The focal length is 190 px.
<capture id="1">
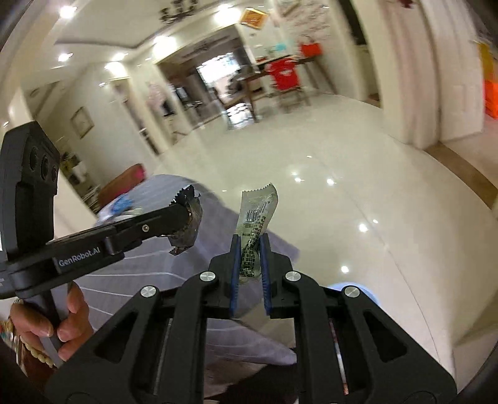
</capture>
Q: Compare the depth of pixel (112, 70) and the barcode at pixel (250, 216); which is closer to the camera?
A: barcode at pixel (250, 216)
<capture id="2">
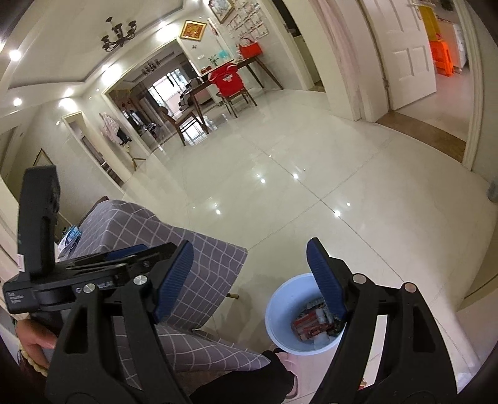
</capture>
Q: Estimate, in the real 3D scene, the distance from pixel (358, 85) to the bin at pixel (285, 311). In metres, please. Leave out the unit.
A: 1.53
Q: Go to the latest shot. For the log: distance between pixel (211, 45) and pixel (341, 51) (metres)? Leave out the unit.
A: 4.03
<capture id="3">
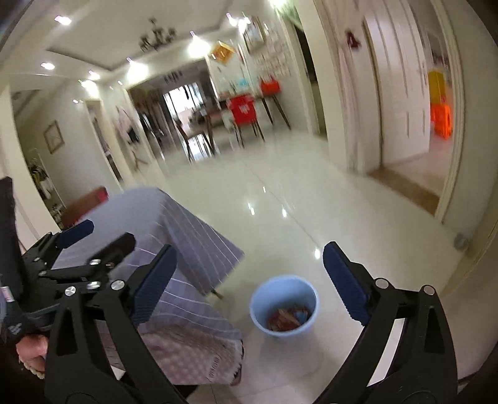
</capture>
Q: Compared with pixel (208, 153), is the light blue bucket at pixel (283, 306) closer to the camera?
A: yes
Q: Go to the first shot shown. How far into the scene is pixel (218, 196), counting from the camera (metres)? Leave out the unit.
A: 1.76
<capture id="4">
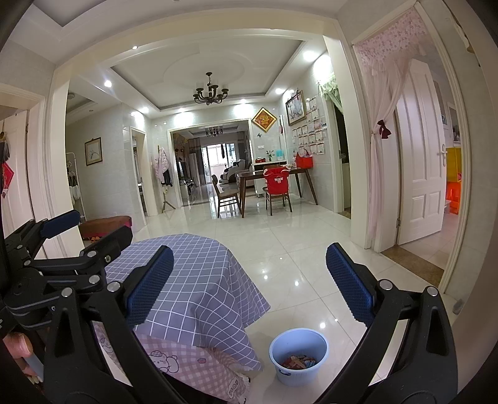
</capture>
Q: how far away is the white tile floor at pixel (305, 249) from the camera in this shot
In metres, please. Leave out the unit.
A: 2.08
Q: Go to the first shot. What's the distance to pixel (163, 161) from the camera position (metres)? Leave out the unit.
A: 3.66
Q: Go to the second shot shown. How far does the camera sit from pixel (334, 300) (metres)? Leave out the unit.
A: 0.07
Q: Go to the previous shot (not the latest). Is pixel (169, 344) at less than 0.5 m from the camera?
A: yes
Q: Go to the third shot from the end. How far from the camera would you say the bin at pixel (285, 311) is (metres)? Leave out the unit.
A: 0.52
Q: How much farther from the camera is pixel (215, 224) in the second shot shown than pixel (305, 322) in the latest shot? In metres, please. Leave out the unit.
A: 0.32
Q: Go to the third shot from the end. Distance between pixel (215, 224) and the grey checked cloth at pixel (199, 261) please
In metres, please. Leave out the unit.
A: 0.91
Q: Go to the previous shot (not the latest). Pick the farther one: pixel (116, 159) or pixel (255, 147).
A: pixel (116, 159)
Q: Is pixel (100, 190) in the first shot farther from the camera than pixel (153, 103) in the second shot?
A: no
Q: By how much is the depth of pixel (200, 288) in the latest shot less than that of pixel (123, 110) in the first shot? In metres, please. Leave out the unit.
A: 2.54
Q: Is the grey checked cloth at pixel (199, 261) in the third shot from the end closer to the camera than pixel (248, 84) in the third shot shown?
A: yes
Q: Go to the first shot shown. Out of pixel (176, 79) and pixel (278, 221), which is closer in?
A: pixel (278, 221)
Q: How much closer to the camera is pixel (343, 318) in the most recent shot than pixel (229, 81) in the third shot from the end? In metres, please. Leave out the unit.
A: 1.53
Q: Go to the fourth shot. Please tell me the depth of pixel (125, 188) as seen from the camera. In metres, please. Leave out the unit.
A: 3.42
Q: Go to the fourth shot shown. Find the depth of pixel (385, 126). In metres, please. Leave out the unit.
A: 1.30
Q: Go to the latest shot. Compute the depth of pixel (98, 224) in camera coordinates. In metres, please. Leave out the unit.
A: 2.93
